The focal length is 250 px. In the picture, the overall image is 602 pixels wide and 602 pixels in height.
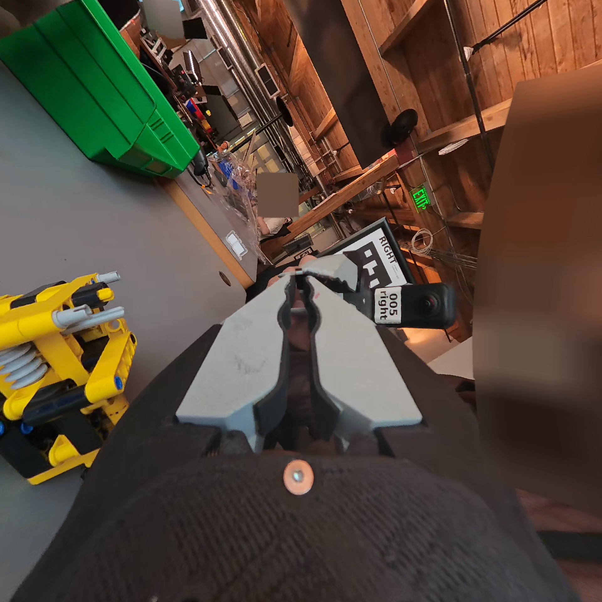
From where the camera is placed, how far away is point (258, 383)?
0.073m

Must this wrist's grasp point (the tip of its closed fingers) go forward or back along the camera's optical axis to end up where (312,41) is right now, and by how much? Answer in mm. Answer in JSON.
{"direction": "forward", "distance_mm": 3064}

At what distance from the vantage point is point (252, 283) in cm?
57.9

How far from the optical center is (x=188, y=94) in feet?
11.127

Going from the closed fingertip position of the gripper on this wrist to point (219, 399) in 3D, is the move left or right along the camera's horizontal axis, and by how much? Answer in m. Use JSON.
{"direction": "left", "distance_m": 0.022}

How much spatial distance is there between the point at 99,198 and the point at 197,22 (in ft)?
11.558

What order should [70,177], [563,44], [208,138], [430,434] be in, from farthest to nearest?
[208,138] → [563,44] → [70,177] → [430,434]

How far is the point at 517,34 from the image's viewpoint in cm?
211.1

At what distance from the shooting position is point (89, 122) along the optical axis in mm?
274

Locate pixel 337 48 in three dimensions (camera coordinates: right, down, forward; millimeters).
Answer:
(463, -3224, 3228)

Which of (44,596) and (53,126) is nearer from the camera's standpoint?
(44,596)

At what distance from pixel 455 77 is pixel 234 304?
3.858 metres

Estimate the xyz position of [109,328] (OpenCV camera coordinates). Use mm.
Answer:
(-97, 14, 128)

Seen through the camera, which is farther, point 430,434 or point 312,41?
point 312,41

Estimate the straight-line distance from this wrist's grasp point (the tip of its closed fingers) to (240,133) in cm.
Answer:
583.7

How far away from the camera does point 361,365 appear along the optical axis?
0.259ft

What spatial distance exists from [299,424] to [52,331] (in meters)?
0.347

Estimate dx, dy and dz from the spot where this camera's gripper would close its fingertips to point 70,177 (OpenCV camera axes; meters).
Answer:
(-0.216, -0.101, 0.085)

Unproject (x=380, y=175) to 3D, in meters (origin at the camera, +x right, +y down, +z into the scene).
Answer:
(1.155, -1.832, 3.684)

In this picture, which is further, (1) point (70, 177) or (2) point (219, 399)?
(1) point (70, 177)

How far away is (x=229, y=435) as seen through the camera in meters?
0.060

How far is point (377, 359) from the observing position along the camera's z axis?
0.081 meters

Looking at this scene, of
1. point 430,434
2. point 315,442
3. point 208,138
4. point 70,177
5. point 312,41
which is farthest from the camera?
point 208,138

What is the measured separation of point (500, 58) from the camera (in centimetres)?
231.4

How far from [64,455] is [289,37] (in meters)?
6.933

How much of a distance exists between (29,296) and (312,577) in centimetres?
13.1

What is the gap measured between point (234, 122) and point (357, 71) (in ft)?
7.239
